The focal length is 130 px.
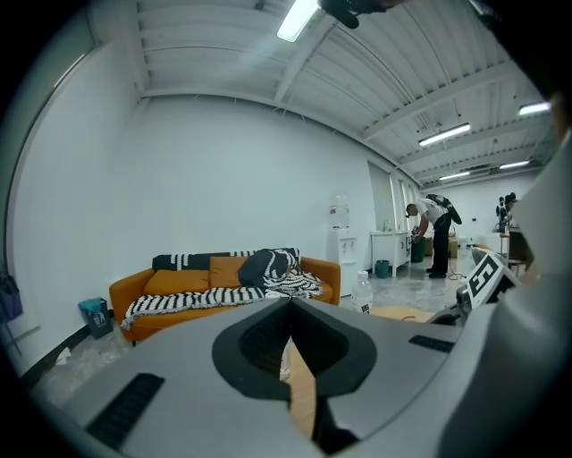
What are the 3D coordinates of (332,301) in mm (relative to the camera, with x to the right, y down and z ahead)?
(381, 595, 1037)

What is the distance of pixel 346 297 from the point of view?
1.543 metres

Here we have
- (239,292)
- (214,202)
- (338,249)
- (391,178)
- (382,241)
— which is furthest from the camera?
(391,178)

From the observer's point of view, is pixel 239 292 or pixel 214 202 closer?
pixel 239 292

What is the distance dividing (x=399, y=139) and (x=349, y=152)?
150.3 centimetres

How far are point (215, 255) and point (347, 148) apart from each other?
9.350ft

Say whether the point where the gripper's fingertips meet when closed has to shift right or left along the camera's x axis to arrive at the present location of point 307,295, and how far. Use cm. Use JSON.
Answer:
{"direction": "right", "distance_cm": 13.8}

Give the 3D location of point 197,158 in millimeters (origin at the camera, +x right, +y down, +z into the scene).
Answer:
(-1023, -812, 1252)

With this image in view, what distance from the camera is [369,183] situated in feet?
8.193

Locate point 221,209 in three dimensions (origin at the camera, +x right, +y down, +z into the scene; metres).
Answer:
(-0.712, -0.224, 1.350)

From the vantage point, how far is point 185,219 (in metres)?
1.192

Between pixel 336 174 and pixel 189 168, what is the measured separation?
6.845ft

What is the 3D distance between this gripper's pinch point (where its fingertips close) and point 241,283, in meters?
1.085

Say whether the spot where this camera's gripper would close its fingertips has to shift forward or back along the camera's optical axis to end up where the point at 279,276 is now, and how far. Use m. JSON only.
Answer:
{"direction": "forward", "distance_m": 1.028}

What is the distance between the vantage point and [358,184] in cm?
231.8

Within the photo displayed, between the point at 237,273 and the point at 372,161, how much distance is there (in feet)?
11.572

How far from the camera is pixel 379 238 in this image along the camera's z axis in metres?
2.216

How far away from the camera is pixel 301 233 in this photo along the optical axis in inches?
67.55

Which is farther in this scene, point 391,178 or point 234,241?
point 391,178

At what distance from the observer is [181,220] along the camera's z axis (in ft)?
3.856

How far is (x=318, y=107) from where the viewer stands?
1.769m

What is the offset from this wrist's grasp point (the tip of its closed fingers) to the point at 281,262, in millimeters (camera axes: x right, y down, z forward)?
(-70, 239, 1104)

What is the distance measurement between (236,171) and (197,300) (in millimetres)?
1343

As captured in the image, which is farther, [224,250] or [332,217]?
[332,217]

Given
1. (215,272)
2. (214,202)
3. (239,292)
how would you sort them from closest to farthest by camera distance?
(239,292), (215,272), (214,202)

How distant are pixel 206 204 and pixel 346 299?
196.1 centimetres

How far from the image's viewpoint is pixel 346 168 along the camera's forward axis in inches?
86.44
